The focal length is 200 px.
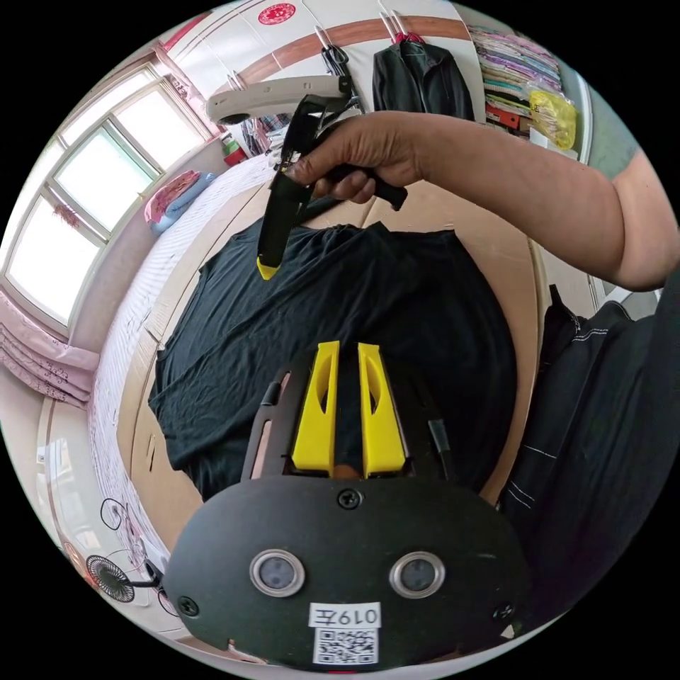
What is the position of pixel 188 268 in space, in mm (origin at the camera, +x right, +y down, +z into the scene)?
(-576, -282, 579)

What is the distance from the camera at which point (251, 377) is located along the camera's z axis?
275 millimetres

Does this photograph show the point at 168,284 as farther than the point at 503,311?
Yes

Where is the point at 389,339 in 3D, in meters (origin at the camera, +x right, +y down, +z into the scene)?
(0.055, -0.005, 0.233)

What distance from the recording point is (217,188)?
1114mm

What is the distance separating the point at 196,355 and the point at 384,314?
37.9cm

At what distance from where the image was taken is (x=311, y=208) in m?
0.379

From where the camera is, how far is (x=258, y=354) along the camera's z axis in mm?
285

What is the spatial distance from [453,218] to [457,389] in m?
0.284

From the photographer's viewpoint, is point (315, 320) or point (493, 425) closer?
point (493, 425)

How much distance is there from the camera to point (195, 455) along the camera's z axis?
25.6cm

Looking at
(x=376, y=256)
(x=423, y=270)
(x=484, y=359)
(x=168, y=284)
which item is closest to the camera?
(x=484, y=359)

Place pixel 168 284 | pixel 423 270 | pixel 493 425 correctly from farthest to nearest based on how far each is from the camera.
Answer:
pixel 168 284, pixel 423 270, pixel 493 425

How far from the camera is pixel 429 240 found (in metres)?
0.258

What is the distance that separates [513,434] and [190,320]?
647 mm

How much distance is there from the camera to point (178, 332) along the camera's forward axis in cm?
42.3

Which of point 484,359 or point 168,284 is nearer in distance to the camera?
point 484,359

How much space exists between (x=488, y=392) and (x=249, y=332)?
344 mm

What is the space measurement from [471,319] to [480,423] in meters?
0.119

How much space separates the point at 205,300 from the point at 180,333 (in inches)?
4.48

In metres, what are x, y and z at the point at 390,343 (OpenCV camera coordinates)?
(0.055, 0.000, 0.231)

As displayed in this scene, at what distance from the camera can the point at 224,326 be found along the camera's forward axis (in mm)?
347

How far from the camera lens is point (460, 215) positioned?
272mm
